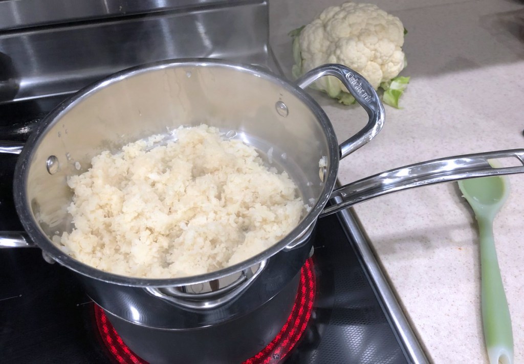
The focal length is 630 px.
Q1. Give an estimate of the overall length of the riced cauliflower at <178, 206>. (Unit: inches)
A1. 7.9

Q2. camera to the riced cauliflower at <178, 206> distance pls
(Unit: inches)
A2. 20.3

